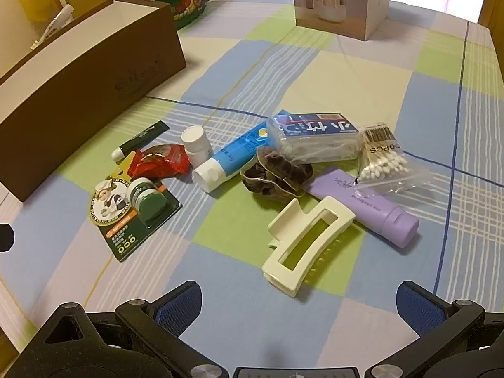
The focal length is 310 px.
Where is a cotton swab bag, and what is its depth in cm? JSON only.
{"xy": [387, 168], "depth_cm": 28.3}
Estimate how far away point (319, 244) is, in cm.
25.0
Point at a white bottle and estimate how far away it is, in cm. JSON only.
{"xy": [196, 142], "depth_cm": 29.6}
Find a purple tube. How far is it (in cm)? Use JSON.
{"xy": [367, 205], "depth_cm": 27.0}
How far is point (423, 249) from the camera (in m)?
0.27
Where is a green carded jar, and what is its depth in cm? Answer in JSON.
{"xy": [138, 205], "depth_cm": 28.1}
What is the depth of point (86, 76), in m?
0.32
